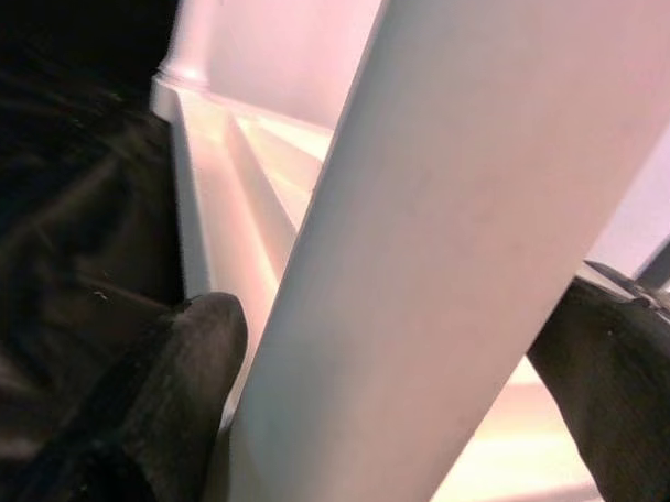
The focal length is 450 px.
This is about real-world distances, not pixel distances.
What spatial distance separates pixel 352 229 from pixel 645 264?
2.943 feet

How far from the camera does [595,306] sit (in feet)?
0.236

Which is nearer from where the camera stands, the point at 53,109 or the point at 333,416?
the point at 333,416

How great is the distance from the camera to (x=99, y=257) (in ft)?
0.844

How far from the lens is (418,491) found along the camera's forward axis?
0.253 feet

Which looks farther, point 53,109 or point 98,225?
point 53,109

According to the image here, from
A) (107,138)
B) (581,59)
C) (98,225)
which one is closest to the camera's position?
(581,59)

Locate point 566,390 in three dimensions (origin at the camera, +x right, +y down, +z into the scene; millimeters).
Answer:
(40, 24, 76)

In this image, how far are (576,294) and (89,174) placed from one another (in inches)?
13.65

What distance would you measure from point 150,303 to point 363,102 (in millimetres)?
211

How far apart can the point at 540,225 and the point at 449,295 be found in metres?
0.016

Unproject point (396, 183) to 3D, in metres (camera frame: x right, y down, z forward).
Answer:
(0.009, -0.010, 0.064)

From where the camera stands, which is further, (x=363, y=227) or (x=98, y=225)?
(x=98, y=225)

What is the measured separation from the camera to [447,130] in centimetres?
6.1

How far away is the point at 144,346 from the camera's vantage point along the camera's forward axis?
70 millimetres

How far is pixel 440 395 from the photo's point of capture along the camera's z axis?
6.9cm

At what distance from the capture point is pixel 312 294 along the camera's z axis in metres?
0.072

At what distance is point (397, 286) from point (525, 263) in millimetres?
19

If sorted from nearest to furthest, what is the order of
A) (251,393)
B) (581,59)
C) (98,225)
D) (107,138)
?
(581,59) → (251,393) → (98,225) → (107,138)

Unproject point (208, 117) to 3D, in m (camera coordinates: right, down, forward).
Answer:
(-0.116, -0.123, 0.411)

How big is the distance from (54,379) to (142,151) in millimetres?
268

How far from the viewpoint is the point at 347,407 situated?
0.068 meters

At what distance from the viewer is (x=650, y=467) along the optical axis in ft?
0.198
